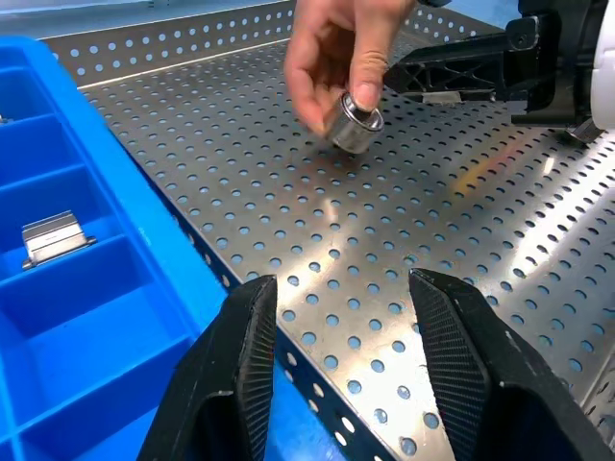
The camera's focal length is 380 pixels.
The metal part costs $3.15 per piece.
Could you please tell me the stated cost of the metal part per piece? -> The metal part costs $3.15 per piece.
At what distance from the camera does the spot at 353,122 appear? In cm, please. -> about 24.7 cm
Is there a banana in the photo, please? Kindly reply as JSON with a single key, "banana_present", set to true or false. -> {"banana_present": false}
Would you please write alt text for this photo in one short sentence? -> A hand holds a shiny metal cylinder over a perforated metal surface beside a blue divided tray.
Let me check the distance from the spot at 89,78 to the spot at 353,122. In cm, please. -> about 25.2 cm
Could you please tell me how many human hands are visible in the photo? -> There is one human hand visible.
